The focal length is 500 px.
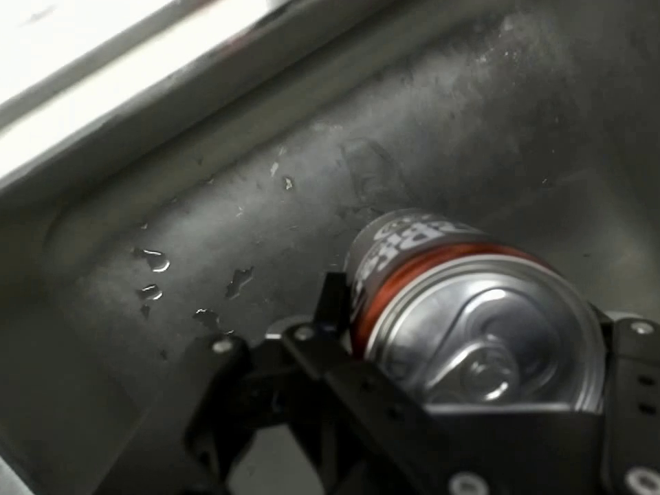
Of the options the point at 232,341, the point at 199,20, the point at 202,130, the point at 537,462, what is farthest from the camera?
the point at 202,130

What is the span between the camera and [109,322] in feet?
1.074

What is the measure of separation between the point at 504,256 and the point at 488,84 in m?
0.228

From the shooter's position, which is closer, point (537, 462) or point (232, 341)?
point (537, 462)

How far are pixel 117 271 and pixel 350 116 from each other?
0.582 ft

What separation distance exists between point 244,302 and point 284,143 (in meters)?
0.107

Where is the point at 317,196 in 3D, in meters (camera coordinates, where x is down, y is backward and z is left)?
(-0.033, -0.326, 0.008)

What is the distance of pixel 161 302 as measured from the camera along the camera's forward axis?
330 millimetres

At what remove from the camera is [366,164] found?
1.065 ft

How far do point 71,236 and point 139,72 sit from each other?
0.166 metres

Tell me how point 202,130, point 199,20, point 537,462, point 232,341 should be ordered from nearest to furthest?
point 537,462
point 232,341
point 199,20
point 202,130

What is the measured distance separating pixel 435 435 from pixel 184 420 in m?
0.046

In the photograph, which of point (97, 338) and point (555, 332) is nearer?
point (555, 332)

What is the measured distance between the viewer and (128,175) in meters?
0.310

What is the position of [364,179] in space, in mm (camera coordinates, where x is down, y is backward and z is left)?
(-44, -326, -23)

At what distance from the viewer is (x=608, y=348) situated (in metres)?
0.117

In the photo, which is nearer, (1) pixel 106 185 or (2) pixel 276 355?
(2) pixel 276 355

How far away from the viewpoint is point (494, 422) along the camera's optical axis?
0.308ft

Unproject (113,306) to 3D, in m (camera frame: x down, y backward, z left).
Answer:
(0.038, -0.326, 0.139)

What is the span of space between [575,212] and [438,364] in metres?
0.259

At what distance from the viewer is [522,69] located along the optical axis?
0.317 metres

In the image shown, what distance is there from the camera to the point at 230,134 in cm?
31.3

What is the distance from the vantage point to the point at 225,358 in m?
0.112
